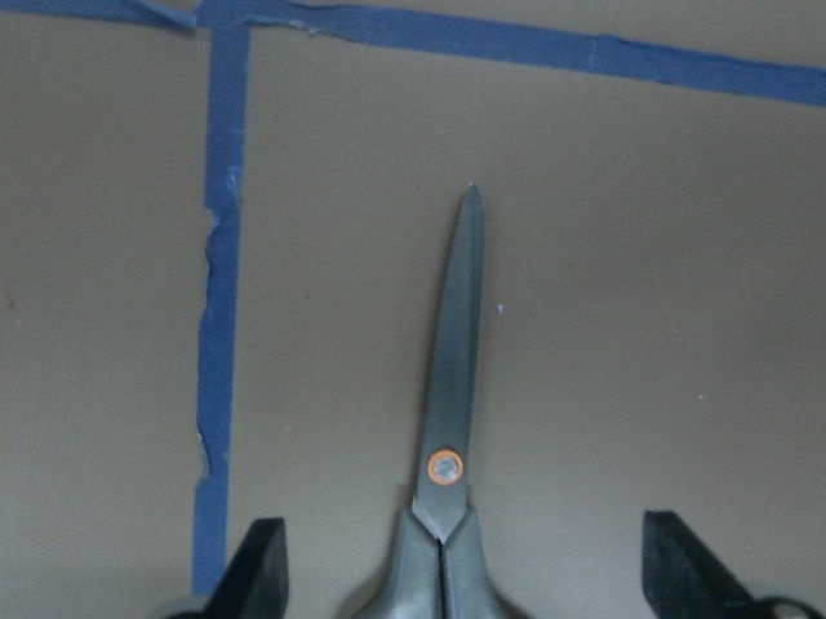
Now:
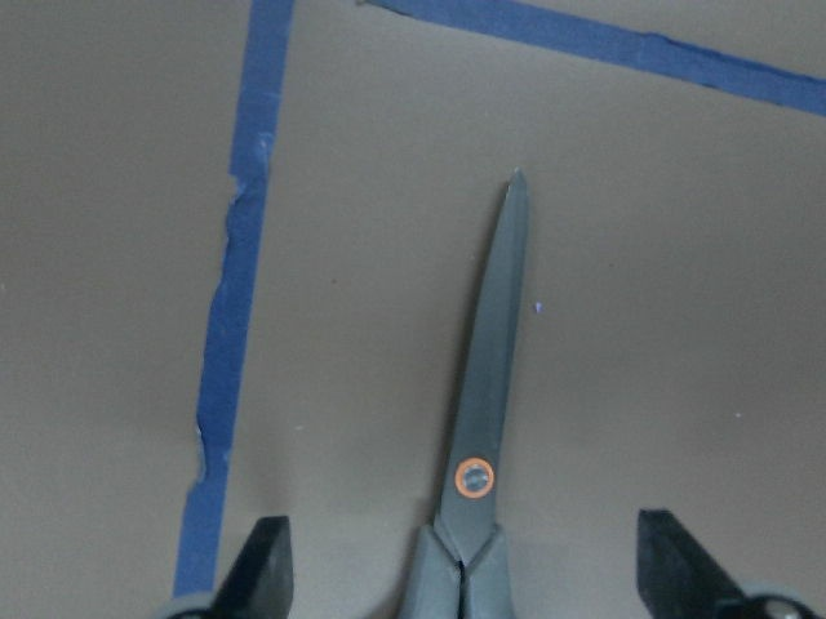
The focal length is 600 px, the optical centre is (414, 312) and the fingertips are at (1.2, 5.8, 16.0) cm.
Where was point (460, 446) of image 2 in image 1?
[431, 440]
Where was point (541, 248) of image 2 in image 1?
[500, 252]
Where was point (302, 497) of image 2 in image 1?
[296, 487]
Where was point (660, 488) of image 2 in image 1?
[628, 468]
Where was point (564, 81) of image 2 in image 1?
[517, 92]
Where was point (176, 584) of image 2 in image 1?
[193, 564]
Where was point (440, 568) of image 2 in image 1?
[418, 546]
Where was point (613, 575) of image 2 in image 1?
[586, 546]
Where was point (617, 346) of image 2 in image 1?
[579, 340]
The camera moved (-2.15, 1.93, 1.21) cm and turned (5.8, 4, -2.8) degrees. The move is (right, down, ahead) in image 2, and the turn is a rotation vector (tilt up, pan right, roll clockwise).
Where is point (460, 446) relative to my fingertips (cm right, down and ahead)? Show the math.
Match in image 1: (431, 440)
Lens distortion: small
Corrected for the turn = (431, 440) rotated by (-5.8, -4, 2.8) degrees = (381, 505)
Disparity in x = 381 - 460 = -79 px
Pixels from centre = 381 - 414 = -33 px
Depth = (focal length * move right - pixels from centre * move ahead) / disparity = (600 * (-2.15) - (-33) * 1.21) / (-79) = (-1290 - (-39.93)) / (-79) = -1250.07 / (-79) = 15.8 cm
Right of the camera = (x - centre x) * depth / focal length = (460 - 414) * 15.8 / 600 = 1.2 cm
Down from the camera = (y - centre y) * depth / focal length = (446 - 312) * 15.8 / 600 = 3.5 cm
From the fingertips = (right, down, depth) - fingertips = (1.2, 3.5, 15.8) - (1.2, 5.8, 16.0) = (0.0, -2.3, -0.2) cm
If I closed now, would that point be between the fingertips? no
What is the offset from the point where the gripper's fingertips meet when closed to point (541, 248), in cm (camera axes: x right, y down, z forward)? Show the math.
Match in image 1: (500, 252)
Lens distortion: small
Corrected for the turn = (500, 252) rotated by (-5.8, -4, 2.8) degrees = (459, 316)
Disparity in x = 459 - 541 = -82 px
Pixels from centre = 459 - 414 = 45 px
Depth = (focal length * move right - pixels from centre * move ahead) / disparity = (600 * (-2.15) - 45 * 1.21) / (-82) = (-1290 - 54.45) / (-82) = -1344.45 / (-82) = 16.4 cm
Right of the camera = (x - centre x) * depth / focal length = (541 - 414) * 16.4 / 600 = 3.5 cm
Down from the camera = (y - centre y) * depth / focal length = (248 - 312) * 16.4 / 600 = -1.7 cm
From the fingertips = (right, down, depth) - fingertips = (3.5, -1.7, 16.4) - (1.2, 5.8, 16.0) = (2.3, -7.5, 0.4) cm
If I closed now, would that point be between the fingertips? no
